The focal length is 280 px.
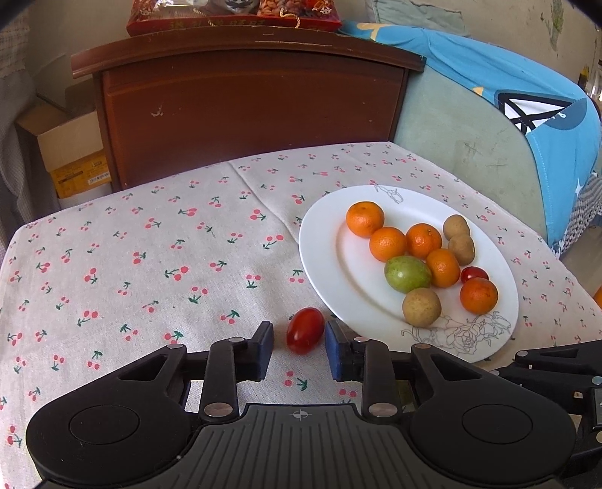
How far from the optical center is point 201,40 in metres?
0.212

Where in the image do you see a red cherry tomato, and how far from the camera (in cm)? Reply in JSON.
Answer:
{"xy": [306, 330], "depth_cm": 15.9}

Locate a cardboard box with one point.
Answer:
(67, 150)

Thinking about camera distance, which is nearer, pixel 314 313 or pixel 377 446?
pixel 377 446

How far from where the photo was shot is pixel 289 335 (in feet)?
0.522

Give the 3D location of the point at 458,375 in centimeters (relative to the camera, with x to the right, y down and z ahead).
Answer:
(4.9, 3.6, 7.3)

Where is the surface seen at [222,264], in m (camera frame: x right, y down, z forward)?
(-0.060, 0.003, 0.206)

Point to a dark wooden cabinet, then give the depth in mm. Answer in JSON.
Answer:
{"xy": [248, 109], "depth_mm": 307}

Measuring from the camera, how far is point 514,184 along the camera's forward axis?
28.7cm

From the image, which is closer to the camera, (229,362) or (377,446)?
(377,446)

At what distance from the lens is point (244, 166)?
308 mm

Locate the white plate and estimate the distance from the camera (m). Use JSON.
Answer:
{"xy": [320, 259], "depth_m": 0.204}

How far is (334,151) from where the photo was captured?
371 mm

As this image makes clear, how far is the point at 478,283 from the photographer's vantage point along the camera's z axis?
0.179 meters

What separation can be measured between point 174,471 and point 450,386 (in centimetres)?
6.9

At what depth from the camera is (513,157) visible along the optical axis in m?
0.274

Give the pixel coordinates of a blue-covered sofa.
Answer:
(527, 112)

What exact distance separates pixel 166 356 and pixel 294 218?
0.597 feet

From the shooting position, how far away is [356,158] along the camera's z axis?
14.23 inches

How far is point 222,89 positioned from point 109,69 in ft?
0.455

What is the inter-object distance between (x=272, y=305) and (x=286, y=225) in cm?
8.2

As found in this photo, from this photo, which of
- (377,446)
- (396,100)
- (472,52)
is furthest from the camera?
(396,100)
